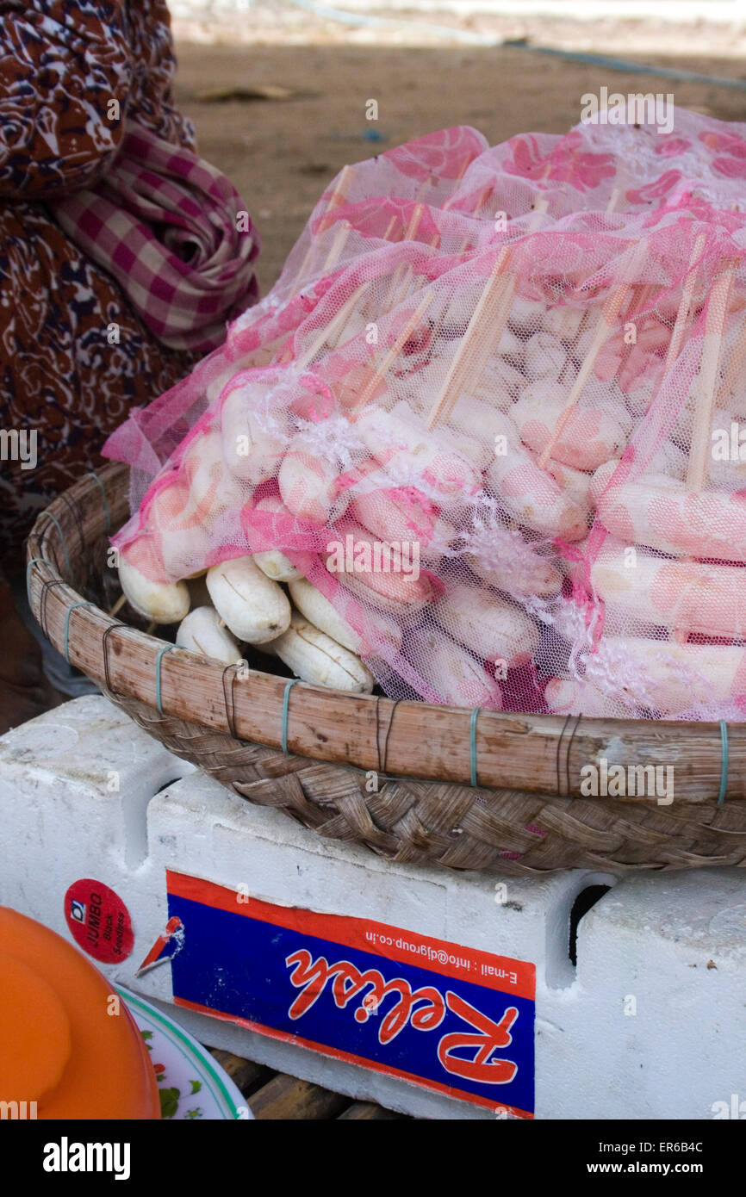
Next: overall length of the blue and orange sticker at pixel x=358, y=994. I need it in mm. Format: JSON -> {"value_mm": 214}
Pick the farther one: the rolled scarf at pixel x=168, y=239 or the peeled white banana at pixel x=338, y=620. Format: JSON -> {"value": "rolled scarf"}
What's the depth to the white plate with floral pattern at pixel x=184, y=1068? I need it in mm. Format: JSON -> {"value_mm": 965}
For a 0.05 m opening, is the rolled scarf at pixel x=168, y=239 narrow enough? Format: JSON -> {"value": false}
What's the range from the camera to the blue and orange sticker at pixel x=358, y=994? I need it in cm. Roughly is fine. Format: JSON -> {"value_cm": 104}
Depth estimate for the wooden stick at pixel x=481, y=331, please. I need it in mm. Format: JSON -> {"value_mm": 1032}
